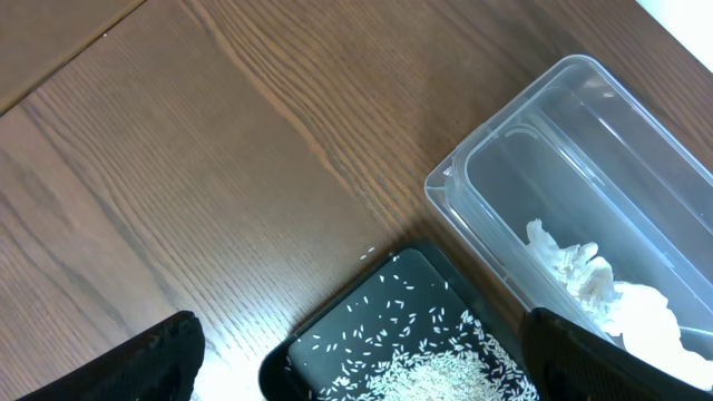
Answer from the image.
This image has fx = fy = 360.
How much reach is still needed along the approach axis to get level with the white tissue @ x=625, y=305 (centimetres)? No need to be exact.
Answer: 16 cm
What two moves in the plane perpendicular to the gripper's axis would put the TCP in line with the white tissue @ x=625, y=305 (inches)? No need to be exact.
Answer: 9 in to the right / 5 in down
